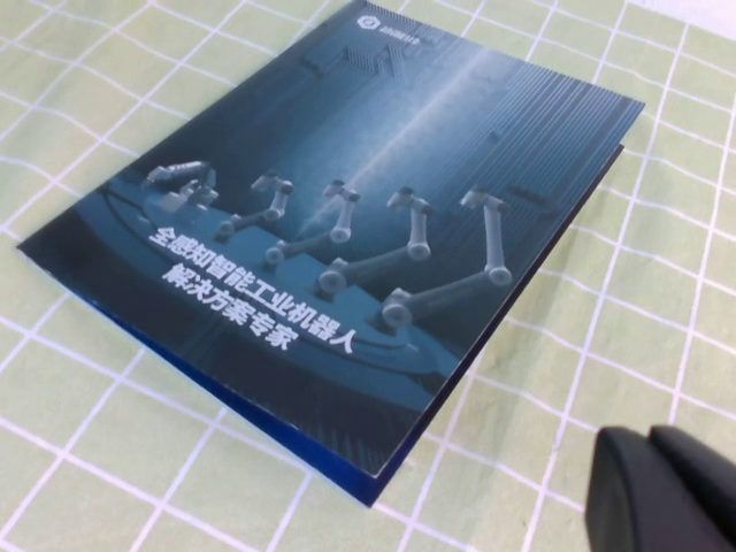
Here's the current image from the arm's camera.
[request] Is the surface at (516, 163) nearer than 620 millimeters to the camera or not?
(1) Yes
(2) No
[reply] (1) Yes
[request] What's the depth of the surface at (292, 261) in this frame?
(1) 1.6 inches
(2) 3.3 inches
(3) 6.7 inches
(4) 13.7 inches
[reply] (4) 13.7 inches
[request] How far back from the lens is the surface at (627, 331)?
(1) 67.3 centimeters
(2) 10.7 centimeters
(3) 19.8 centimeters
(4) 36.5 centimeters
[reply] (4) 36.5 centimeters
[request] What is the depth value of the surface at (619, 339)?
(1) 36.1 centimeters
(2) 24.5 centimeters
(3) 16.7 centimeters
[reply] (1) 36.1 centimeters
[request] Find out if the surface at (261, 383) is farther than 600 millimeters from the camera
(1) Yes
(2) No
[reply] (2) No
